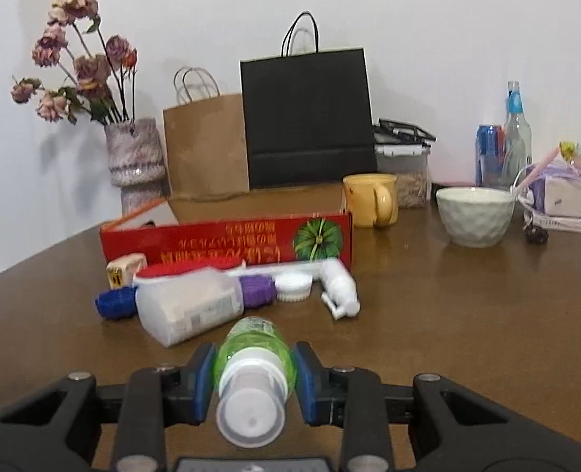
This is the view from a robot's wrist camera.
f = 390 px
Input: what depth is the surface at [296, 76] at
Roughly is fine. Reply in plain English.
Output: Estimated at 29 inches.
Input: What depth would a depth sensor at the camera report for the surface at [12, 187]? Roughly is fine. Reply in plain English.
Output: Its depth is about 41 inches.
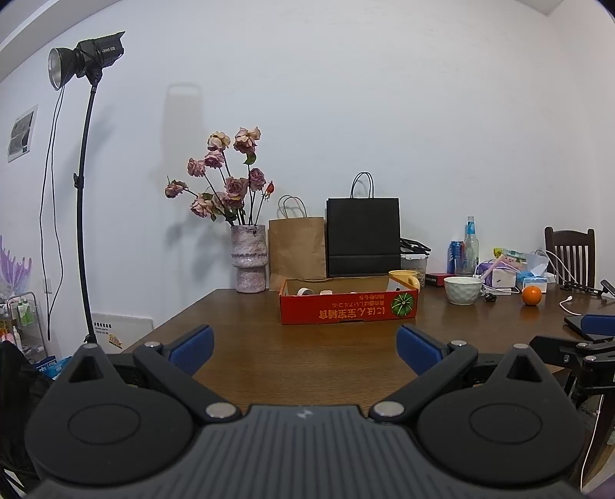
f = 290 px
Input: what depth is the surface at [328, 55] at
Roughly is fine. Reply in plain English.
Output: Estimated at 41 inches.
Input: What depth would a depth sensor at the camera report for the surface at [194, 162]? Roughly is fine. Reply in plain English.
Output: Its depth is about 35 inches.
